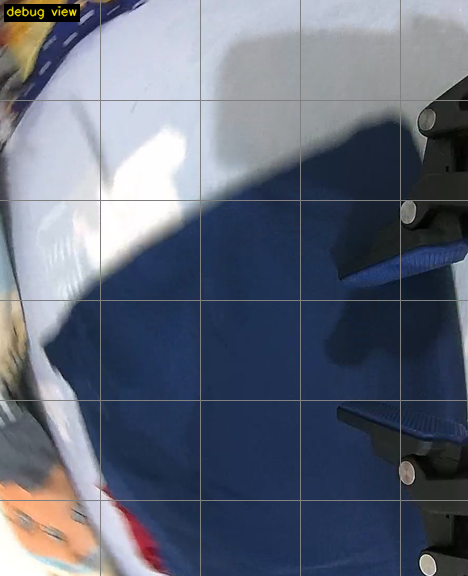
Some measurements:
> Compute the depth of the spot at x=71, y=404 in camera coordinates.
0.340 meters
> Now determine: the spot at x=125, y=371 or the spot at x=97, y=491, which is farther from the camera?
the spot at x=97, y=491
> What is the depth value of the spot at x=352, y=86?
0.134 meters
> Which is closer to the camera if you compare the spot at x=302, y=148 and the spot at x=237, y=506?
the spot at x=302, y=148
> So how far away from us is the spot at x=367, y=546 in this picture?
0.128 meters
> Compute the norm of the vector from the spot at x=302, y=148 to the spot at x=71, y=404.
0.365 meters
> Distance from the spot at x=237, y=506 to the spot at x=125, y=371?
0.123 meters
